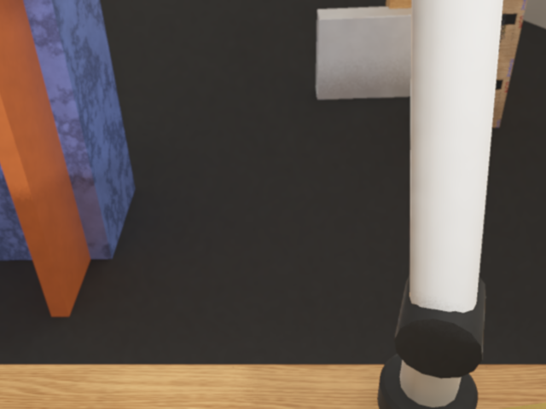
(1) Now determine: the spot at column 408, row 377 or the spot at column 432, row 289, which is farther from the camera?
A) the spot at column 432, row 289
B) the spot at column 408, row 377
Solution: B
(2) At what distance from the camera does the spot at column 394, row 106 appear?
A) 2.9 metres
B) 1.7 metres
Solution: A
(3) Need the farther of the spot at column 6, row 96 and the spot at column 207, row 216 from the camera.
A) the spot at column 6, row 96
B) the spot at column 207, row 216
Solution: B
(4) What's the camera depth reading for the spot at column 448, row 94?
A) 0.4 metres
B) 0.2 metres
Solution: A
